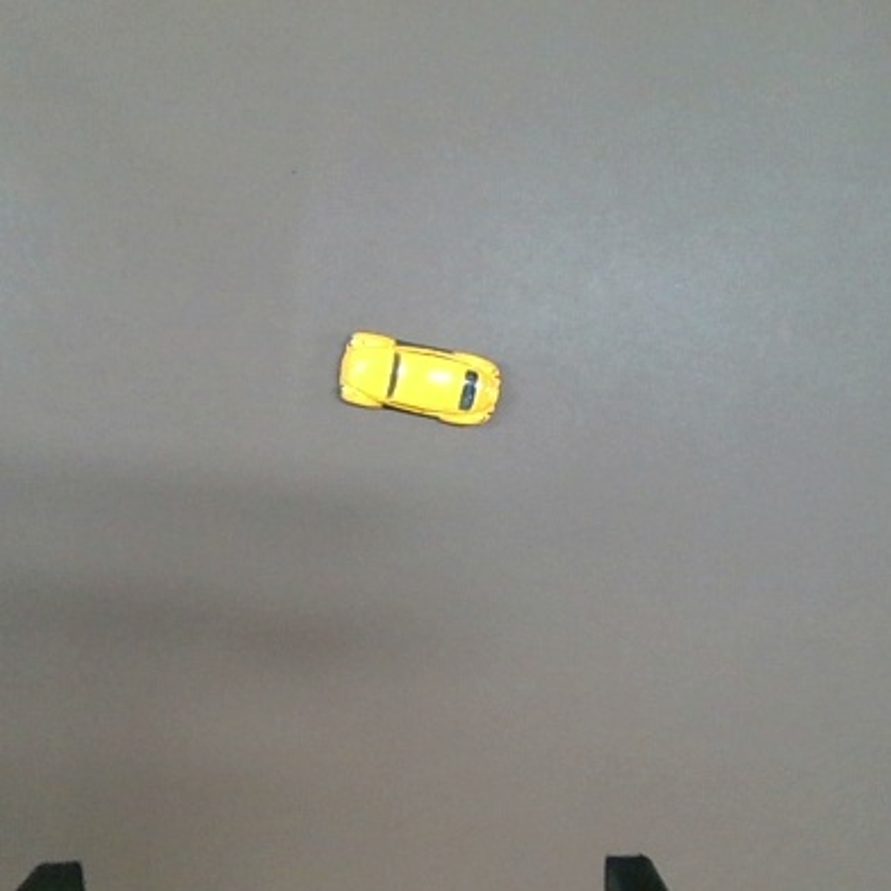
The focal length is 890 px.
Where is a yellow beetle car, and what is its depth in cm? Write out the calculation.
Position in the image: (450, 386)
Edge pixels: (340, 363), (498, 398)
Apparent span = sqrt((498 - 340)^2 + (398 - 363)^2) = 162 px
True span: about 10.4 cm
Depth = focal length * true span / apparent span = 890 * 10.4 / 162 = 57.1 cm
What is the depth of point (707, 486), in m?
0.599
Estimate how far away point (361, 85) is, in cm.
56.1
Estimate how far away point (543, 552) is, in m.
0.614
